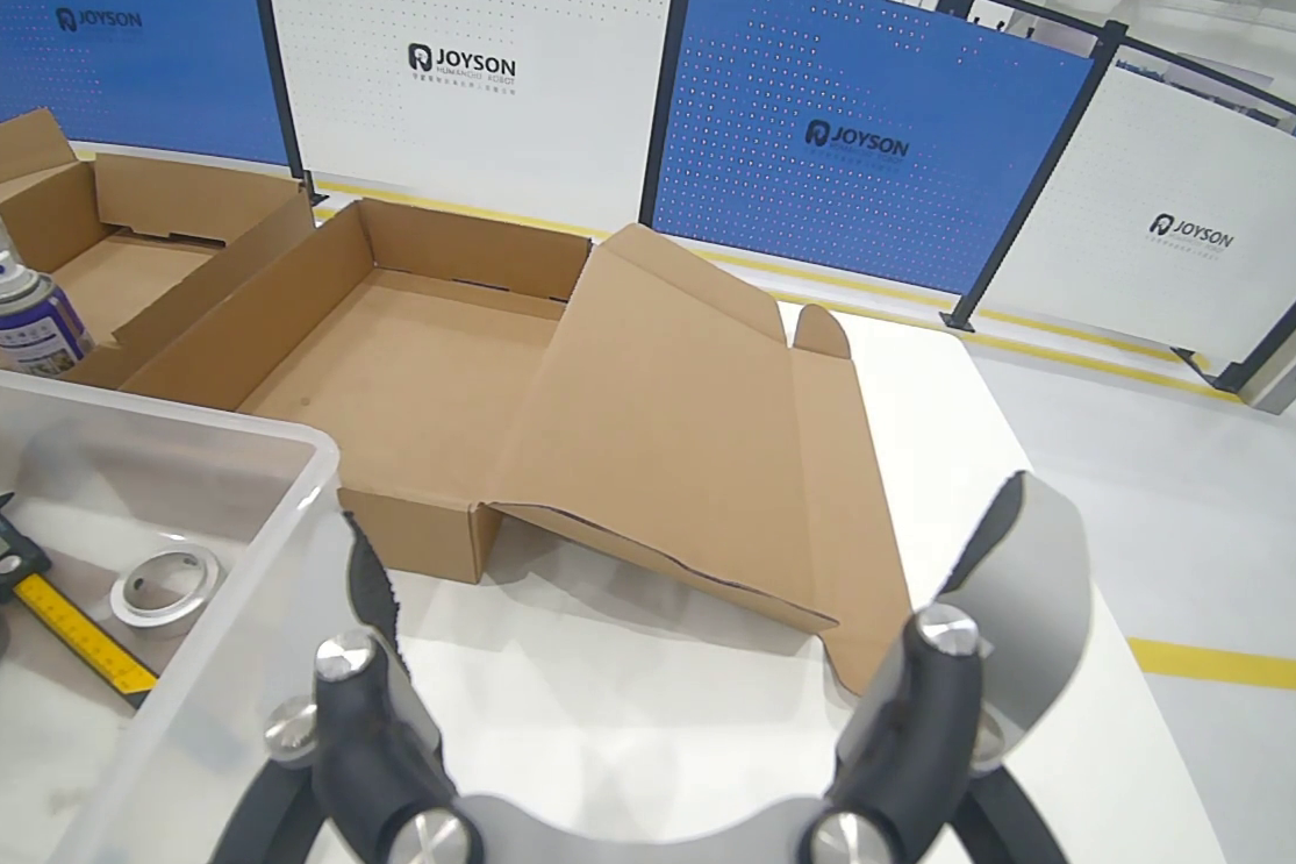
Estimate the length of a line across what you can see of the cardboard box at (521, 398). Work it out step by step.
Physical size: about 47.9 cm
Opposite edges: (207, 315), (882, 494)
Apparent size = sqrt((882 - 207)^2 + (494 - 315)^2) = 698 px
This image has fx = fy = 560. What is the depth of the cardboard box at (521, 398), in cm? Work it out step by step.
Depth = focal length * physical size / apparent size = 560 * 47.9 / 698 = 38.4 cm
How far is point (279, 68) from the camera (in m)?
2.053
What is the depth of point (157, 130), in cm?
225.2
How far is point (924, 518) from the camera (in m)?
0.410
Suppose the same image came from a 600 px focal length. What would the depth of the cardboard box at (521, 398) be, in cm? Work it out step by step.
Depth = focal length * physical size / apparent size = 600 * 47.9 / 698 = 41.2 cm
